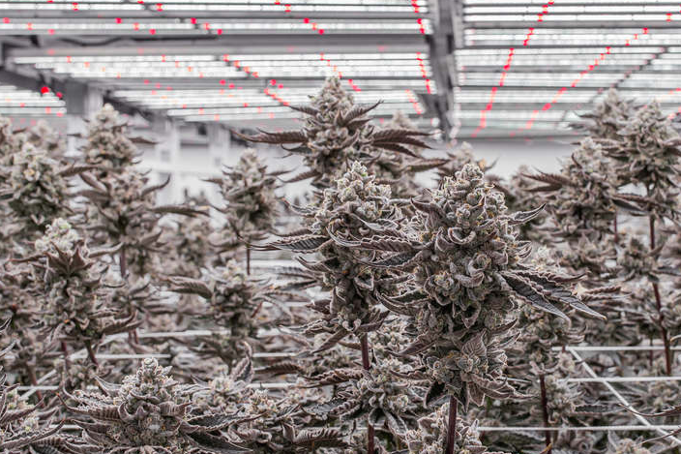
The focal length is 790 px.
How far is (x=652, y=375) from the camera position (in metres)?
2.80

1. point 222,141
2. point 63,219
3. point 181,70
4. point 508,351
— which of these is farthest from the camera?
point 222,141

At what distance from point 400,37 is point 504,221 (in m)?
7.16

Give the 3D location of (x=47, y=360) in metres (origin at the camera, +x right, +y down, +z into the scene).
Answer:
(-0.95, 0.44, 2.72)

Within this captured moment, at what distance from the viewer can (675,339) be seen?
2.48 meters

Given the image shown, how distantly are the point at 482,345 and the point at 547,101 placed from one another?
33.8 ft

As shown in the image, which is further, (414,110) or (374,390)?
(414,110)

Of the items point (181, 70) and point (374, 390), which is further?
point (181, 70)

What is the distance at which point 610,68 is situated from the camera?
8.86m

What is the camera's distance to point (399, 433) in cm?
169

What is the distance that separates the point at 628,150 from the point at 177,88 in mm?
9206

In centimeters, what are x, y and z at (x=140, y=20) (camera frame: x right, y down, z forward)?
(-181, -188, 779)

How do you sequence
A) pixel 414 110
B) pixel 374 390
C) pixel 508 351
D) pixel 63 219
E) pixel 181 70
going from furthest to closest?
pixel 414 110, pixel 181 70, pixel 63 219, pixel 508 351, pixel 374 390

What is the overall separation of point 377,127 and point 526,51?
581cm

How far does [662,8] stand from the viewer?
629 cm

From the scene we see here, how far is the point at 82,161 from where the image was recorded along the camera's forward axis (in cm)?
323

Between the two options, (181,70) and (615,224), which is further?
(181,70)

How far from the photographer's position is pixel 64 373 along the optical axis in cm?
241

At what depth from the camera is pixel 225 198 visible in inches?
117

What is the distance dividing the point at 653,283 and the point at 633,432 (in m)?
0.53

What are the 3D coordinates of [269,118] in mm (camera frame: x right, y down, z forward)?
(-1170, -1820, 13942)

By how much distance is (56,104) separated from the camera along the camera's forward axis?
12223 mm

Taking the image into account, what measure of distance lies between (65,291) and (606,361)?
2.02 metres
